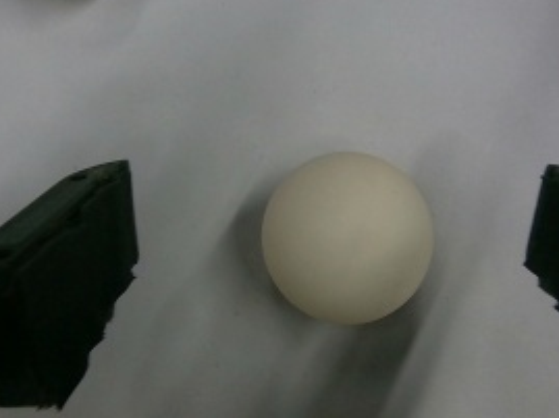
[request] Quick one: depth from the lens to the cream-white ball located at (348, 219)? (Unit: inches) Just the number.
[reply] 3.6
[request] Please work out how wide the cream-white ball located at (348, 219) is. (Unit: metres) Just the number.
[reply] 0.038
